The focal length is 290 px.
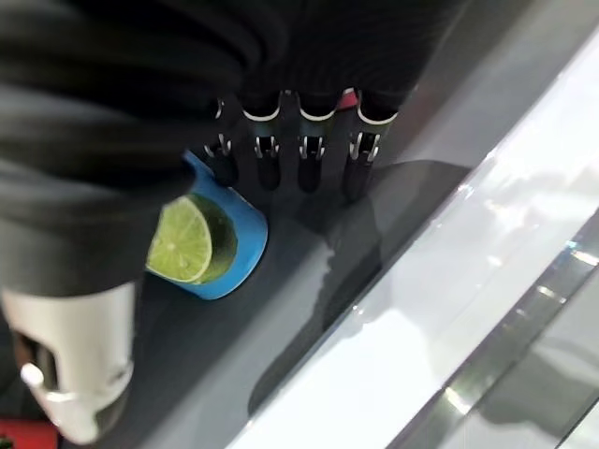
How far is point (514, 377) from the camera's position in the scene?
0.15m

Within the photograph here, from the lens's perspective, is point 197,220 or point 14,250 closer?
point 14,250

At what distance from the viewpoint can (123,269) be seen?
0.06 m

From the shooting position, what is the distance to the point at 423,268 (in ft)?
0.38

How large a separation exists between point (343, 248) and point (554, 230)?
9.2 cm

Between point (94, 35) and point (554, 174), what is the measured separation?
14.3 cm

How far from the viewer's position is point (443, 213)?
0.12 meters

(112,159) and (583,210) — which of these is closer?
(112,159)

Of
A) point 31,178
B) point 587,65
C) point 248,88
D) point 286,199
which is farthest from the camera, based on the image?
point 286,199

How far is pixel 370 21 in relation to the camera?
0.197 ft

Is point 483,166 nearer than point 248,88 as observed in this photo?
No

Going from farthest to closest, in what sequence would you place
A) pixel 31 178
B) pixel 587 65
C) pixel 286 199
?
pixel 286 199, pixel 587 65, pixel 31 178

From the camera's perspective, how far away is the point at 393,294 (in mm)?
117

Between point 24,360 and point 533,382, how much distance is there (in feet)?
0.66

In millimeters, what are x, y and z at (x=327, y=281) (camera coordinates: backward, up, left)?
(-172, -25, -24)

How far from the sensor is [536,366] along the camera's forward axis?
145 mm

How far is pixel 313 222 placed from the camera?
18.4 centimetres

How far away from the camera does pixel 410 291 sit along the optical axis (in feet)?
0.38

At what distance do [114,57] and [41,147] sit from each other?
0.056 ft

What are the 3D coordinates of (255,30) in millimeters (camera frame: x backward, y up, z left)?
(-53, 37, 5)

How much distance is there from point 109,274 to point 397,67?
8.1 cm

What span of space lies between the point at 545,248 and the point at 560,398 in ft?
0.29

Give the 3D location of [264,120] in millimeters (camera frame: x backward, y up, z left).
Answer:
(-130, 52, 9)
